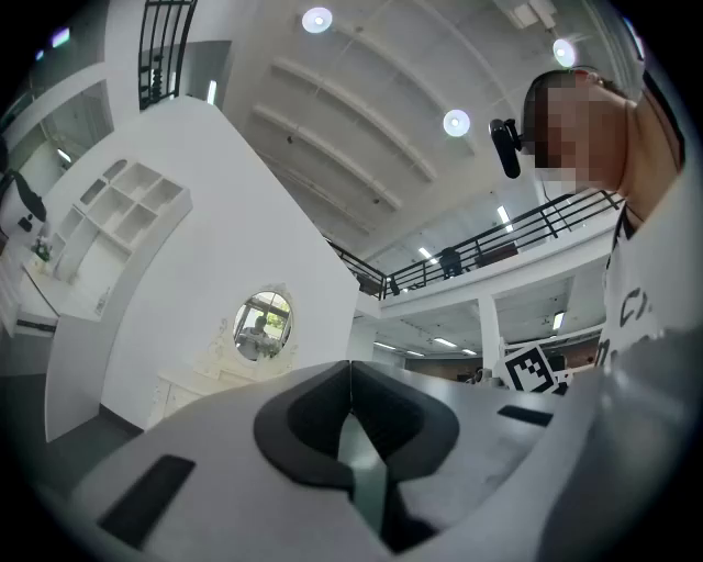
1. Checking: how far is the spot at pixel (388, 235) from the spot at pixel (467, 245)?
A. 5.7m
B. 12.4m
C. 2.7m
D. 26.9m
C
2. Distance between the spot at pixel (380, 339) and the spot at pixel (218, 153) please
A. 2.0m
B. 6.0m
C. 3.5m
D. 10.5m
B
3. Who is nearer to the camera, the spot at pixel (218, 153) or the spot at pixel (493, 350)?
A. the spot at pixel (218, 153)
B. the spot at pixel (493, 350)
A
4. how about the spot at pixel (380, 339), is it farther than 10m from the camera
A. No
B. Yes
A
